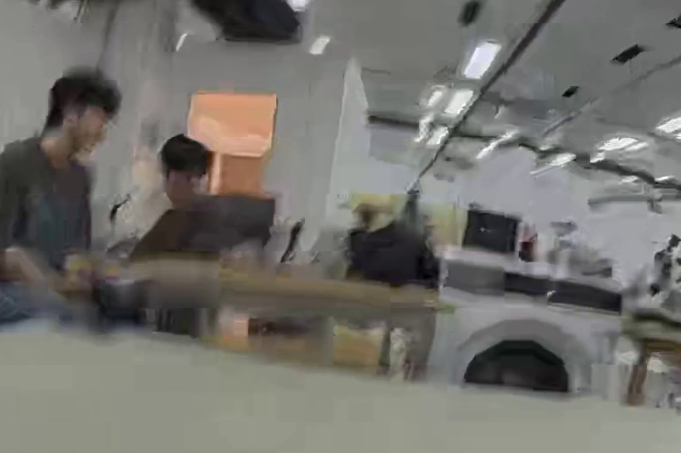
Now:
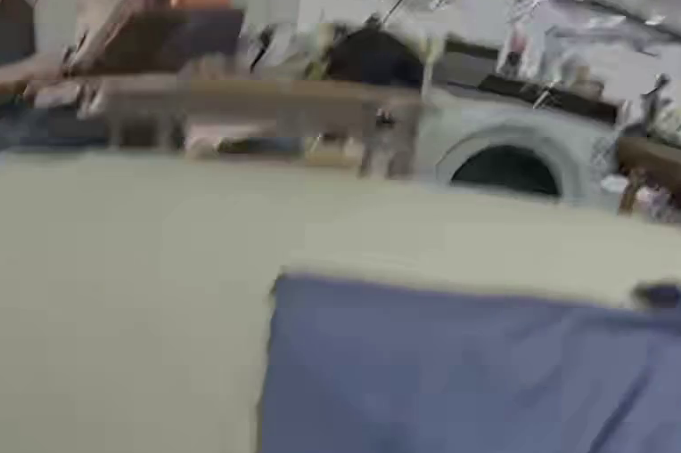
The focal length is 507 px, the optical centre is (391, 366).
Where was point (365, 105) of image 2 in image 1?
[385, 305]
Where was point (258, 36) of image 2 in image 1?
[288, 229]
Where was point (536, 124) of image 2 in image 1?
[546, 316]
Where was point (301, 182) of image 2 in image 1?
[325, 382]
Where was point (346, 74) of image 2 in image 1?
[367, 271]
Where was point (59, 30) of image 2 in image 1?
[109, 186]
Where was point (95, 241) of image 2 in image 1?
[135, 444]
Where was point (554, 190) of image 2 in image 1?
[564, 382]
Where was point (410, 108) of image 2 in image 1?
[428, 306]
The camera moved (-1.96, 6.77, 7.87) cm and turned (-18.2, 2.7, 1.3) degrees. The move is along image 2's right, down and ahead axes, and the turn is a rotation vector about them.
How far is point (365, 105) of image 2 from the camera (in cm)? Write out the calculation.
Match in image 1: (385, 305)
Lens distortion: too large to triangulate
Estimated depth: about 115.1 cm
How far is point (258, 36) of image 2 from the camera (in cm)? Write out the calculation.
Match in image 1: (288, 229)
Lens distortion: too large to triangulate
Estimated depth: about 115.4 cm
